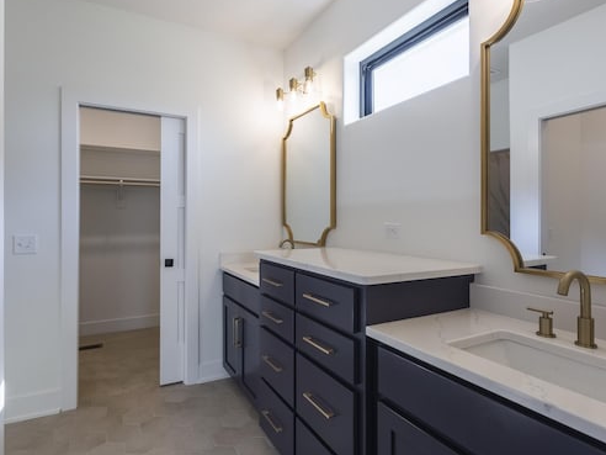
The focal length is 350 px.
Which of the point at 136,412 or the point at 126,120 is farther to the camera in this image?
the point at 126,120

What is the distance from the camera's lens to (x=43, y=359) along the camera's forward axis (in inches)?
87.9

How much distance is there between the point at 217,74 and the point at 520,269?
2.47m

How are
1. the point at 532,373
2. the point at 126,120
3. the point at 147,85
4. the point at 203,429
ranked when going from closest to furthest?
the point at 532,373 → the point at 203,429 → the point at 147,85 → the point at 126,120

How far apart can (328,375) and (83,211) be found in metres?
3.35

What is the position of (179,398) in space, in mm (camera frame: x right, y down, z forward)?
(-866, 1192, 2435)

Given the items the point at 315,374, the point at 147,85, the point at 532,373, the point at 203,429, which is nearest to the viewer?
the point at 532,373

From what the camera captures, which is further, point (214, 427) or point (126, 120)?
point (126, 120)

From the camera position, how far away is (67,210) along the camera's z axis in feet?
7.42

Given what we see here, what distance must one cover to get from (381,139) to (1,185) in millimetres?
1746

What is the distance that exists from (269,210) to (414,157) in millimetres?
1456

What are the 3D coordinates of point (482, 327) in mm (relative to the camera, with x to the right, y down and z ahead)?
(606, 338, 1216)

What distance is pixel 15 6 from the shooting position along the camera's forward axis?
84.5 inches

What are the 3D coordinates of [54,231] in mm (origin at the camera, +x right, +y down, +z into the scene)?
(-1620, 24, 2250)

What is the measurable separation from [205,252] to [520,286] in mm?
2090

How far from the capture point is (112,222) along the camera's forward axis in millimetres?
3747

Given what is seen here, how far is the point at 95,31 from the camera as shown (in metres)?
2.37

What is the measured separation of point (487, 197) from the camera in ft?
4.76

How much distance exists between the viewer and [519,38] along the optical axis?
53.0 inches

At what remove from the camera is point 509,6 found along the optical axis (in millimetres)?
1380

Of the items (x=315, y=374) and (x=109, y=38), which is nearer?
(x=315, y=374)

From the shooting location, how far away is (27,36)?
2.18 m

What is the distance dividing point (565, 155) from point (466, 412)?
92 cm
